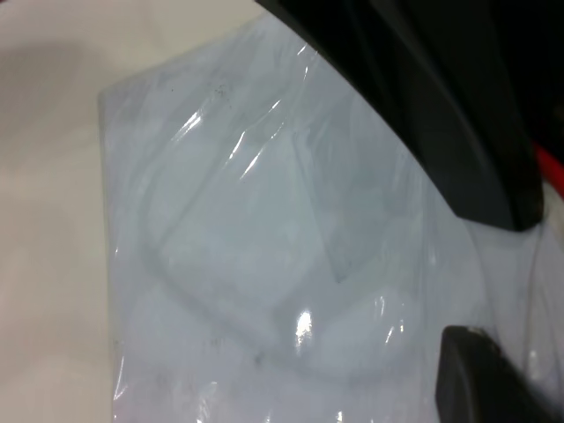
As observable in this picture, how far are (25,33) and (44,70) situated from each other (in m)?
0.06

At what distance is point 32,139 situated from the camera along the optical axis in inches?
13.78

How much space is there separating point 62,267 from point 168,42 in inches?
6.64

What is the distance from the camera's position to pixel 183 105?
32.8 cm

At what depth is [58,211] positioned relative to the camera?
1.018 ft

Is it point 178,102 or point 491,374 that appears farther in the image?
point 178,102

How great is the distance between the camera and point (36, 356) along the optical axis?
0.26m

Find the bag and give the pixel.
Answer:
[264, 264]

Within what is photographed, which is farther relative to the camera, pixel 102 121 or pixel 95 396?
pixel 102 121

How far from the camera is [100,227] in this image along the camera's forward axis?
0.30m

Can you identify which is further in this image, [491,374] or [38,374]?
[38,374]

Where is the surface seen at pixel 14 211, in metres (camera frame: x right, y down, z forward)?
(-0.155, -0.002, 0.320)

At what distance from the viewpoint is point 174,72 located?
0.35 m

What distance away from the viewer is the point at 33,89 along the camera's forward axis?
0.38 meters

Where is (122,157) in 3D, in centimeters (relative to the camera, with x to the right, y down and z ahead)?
(-9.1, -3.5, 31.8)

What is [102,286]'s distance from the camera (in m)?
0.28

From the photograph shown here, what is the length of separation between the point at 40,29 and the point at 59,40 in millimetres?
29

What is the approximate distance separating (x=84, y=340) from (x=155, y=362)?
49 mm
